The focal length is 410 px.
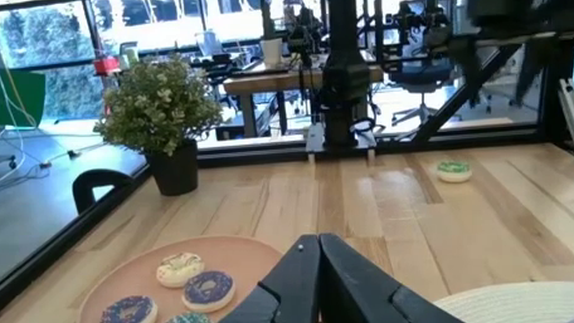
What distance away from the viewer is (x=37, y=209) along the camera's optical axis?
289.9 centimetres

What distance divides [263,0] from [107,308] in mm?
2439

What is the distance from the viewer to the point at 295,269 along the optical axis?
3.18 inches

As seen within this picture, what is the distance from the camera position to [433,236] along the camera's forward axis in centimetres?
46.6

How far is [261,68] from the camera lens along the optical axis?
7.168ft

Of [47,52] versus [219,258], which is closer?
[219,258]

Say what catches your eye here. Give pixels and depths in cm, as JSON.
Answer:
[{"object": "green donut", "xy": [453, 170], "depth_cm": 61.9}]

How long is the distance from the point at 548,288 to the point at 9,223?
3.189 meters

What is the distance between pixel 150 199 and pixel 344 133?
35.9 cm

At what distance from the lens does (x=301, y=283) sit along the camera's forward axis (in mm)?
75

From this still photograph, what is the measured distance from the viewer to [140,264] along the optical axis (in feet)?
1.417

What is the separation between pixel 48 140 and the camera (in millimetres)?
4074

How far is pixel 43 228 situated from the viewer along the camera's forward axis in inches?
100.75

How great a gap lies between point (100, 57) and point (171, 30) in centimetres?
75.2

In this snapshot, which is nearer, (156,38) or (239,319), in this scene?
(239,319)

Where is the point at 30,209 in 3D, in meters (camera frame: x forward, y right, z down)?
(2.916, -1.862, 0.348)

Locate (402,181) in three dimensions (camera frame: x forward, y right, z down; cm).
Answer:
(63.0, 17.7, 3.2)

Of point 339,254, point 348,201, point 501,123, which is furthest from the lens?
point 501,123
